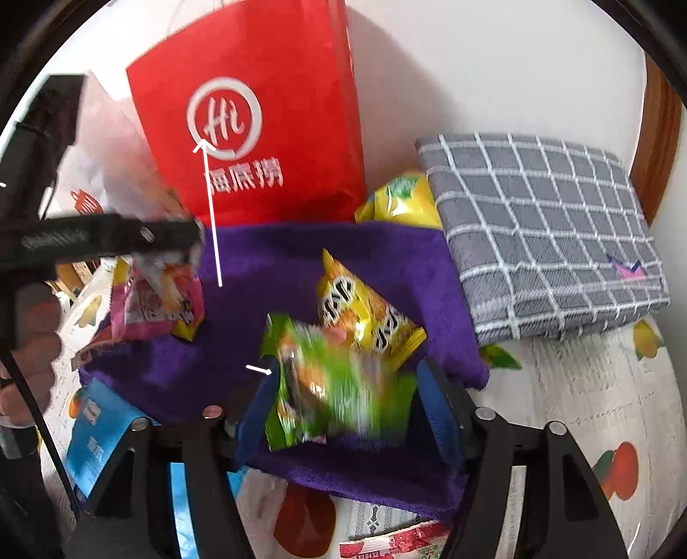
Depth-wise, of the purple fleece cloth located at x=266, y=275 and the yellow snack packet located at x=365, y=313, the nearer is the yellow snack packet.
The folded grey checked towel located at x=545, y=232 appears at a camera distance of 19.6 cm.
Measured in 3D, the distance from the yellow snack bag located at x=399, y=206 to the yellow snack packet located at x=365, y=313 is 13.2 cm.
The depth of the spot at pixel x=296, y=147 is 20.4 cm.
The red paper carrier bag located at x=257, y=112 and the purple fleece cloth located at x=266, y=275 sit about 15.4 cm from each other.
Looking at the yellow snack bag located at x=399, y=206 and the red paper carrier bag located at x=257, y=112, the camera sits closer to the red paper carrier bag.
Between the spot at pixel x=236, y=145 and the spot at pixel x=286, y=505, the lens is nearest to the spot at pixel x=286, y=505.
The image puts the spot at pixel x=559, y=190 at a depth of 20.9 cm.
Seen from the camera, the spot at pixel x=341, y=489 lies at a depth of 9.8 cm.
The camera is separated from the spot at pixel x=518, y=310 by 15.6 cm.
